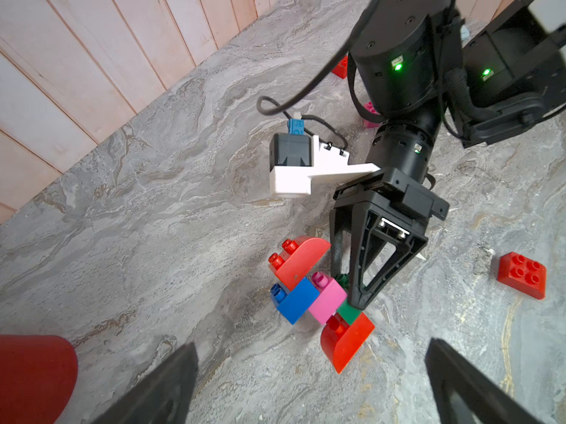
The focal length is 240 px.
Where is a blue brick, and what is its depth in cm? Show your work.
Location: (293, 302)
Edge pixels: (278, 309), (308, 280)
Size in pixels = sqrt((308 - 278)**2 + (309 - 280)**2) = 42 px
Actual size ~ 2.9 cm
Distance from the camera = focal length * actual size / size in pixels = 240 * 2.9 / 42 = 16.6 cm
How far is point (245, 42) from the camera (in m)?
0.48
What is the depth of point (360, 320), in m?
0.20
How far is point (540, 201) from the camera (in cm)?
32.8
